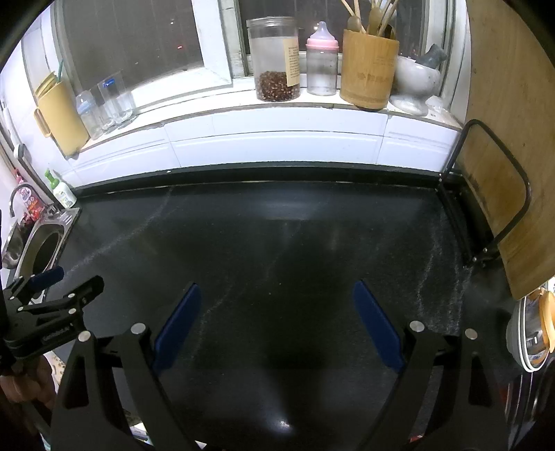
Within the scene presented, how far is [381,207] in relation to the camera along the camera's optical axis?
400 mm

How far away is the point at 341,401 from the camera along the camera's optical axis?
0.689 feet

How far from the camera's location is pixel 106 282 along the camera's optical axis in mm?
332

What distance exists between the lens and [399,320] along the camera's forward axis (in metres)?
0.07

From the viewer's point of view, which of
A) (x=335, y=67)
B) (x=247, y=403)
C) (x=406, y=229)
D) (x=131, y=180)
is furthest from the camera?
(x=131, y=180)

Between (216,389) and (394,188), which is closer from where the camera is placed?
(216,389)

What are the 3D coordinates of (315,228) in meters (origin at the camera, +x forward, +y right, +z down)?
(0.380, 0.066, 0.002)

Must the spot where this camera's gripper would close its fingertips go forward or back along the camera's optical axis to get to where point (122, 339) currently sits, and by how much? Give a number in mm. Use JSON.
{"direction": "back", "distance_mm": 73}

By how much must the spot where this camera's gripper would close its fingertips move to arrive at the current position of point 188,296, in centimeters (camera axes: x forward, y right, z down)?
(-3.4, -4.6, -0.2)

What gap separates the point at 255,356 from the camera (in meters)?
0.26

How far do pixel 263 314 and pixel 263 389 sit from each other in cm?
11.5

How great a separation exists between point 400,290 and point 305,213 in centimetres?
22.2

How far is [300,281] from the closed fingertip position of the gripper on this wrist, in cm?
20.3

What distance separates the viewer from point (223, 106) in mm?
340

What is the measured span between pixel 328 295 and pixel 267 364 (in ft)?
0.45

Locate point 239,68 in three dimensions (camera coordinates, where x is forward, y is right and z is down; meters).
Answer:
(0.351, -0.084, -0.335)

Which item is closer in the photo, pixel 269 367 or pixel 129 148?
pixel 269 367

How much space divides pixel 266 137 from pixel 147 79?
0.34m

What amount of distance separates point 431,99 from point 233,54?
44.5 cm

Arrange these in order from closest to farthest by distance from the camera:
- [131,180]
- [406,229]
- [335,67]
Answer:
1. [335,67]
2. [406,229]
3. [131,180]

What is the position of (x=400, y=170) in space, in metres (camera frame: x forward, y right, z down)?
(0.403, 0.269, -0.127)

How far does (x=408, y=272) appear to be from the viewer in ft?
1.03

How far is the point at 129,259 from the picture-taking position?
363 millimetres

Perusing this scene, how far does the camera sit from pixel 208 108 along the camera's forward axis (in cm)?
34.3

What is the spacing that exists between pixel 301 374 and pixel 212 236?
0.919ft

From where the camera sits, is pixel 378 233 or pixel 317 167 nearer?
pixel 378 233

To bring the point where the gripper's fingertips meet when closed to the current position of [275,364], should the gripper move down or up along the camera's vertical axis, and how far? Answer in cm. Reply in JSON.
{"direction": "down", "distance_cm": 15.4}
